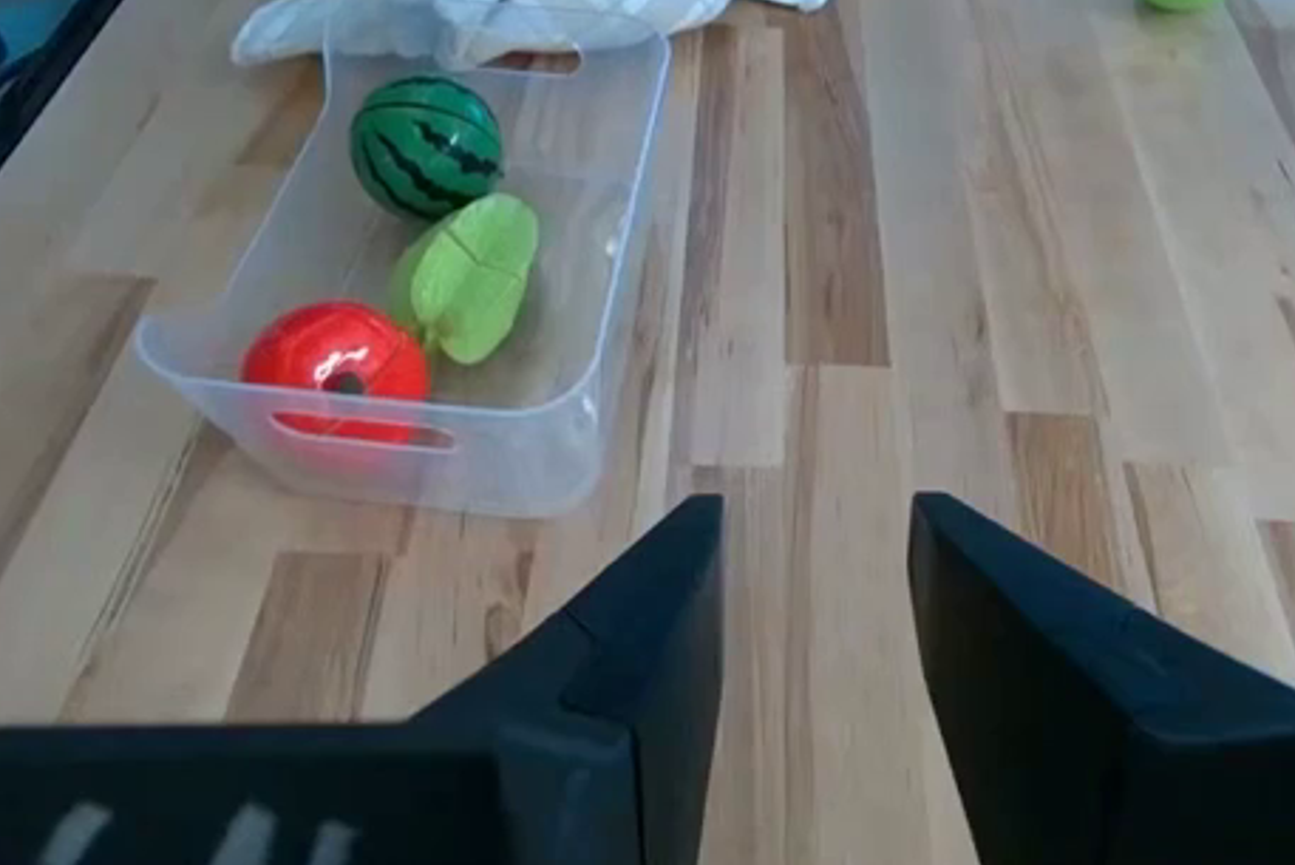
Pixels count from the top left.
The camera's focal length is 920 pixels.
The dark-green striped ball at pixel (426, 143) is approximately 5.7 cm in width.
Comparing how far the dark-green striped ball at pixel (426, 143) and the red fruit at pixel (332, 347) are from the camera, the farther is the dark-green striped ball.
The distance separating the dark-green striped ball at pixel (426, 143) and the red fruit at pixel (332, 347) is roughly 10.3 cm.
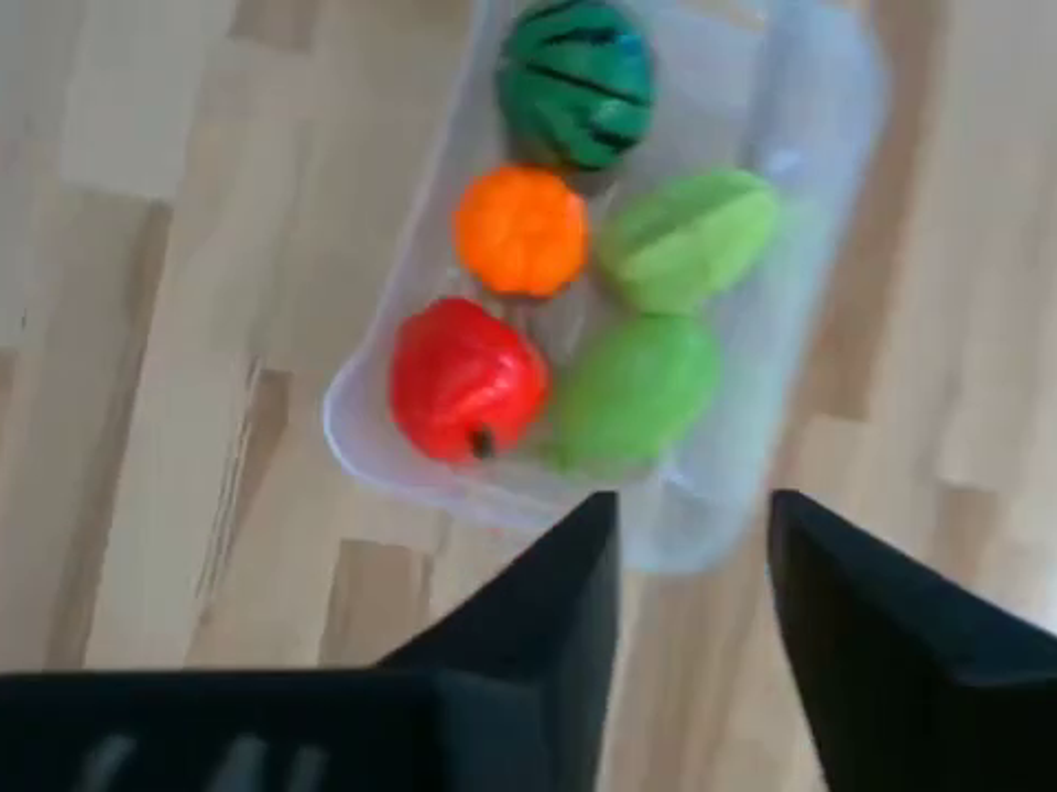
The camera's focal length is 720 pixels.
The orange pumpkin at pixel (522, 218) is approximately 4.7 cm in width.
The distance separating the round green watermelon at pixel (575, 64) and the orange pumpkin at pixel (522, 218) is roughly 5.5 cm.
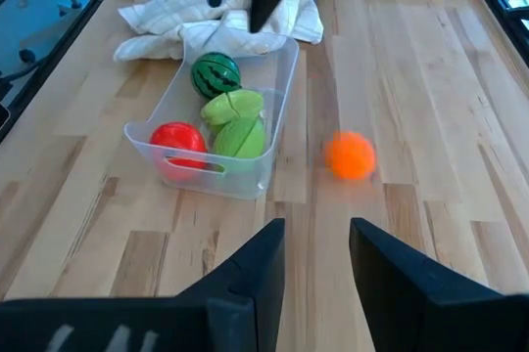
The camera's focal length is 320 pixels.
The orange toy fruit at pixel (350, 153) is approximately 5.3 cm in width.
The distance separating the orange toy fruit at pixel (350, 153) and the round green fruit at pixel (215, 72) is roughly 18.7 cm.
